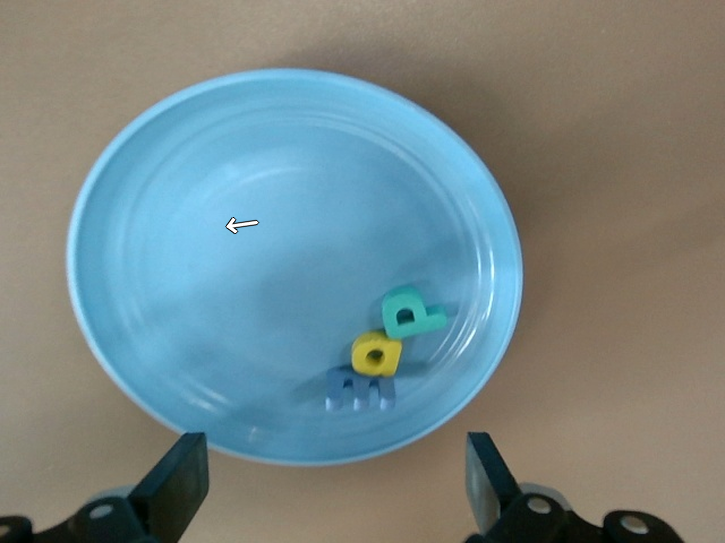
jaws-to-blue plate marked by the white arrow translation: 5 cm to the left, 8 cm up, 4 cm forward
